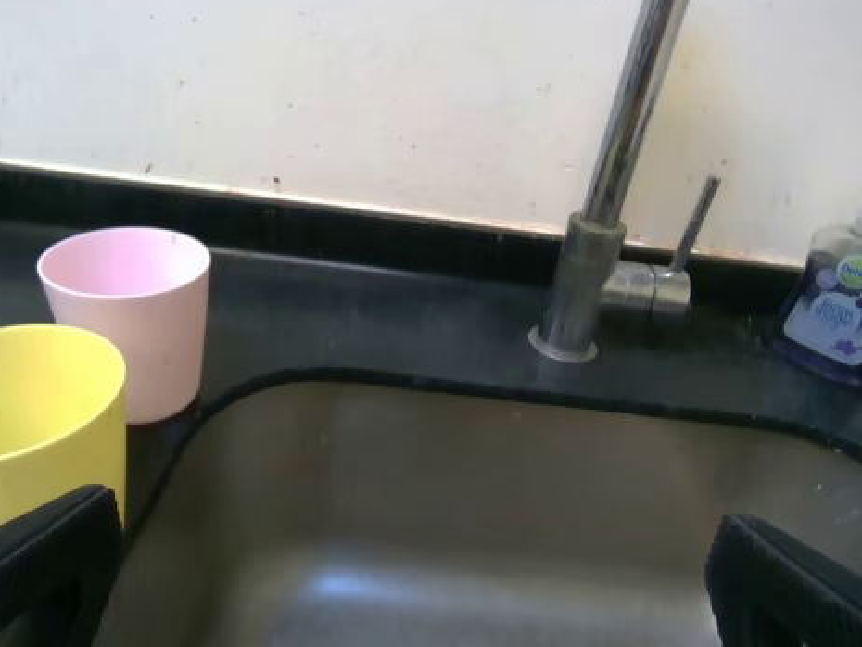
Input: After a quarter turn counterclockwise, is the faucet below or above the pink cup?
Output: above
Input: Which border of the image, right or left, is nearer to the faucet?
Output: right
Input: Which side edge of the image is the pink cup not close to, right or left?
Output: right
